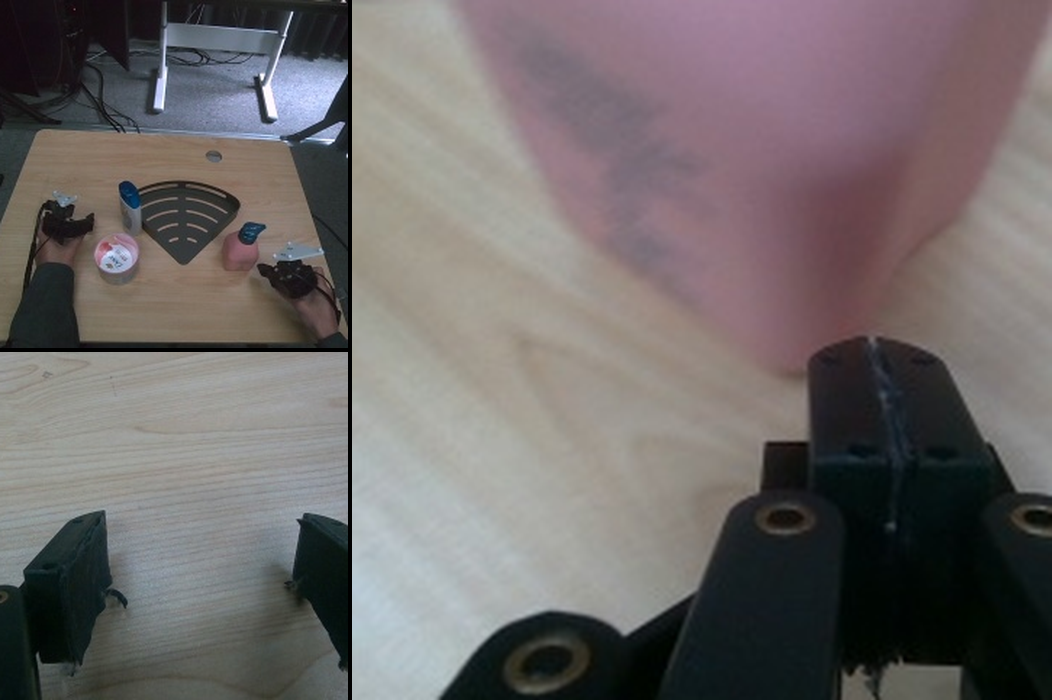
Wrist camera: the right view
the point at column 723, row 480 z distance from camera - 13 cm.
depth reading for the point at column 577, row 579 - 13 cm.
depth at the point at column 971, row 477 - 7 cm.
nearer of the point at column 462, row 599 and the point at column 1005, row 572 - The point at column 1005, row 572.
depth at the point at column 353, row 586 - 13 cm.
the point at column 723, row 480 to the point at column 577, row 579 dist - 3 cm.
